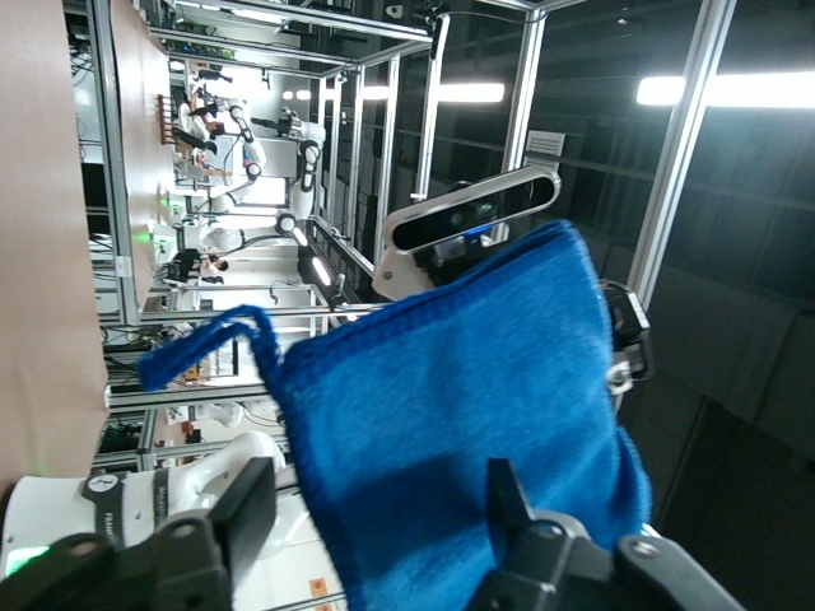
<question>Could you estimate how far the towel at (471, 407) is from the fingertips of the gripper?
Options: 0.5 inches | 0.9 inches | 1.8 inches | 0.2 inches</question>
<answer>1.8 inches</answer>
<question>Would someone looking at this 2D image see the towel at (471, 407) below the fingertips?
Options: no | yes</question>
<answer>no</answer>
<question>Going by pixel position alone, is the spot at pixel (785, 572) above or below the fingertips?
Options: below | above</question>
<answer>below</answer>
